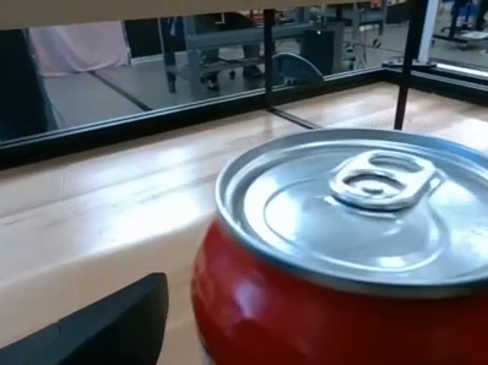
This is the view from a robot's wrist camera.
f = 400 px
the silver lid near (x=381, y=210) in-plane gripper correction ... right: 0.007m, up: 0.035m
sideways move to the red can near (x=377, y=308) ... right: 0.004m
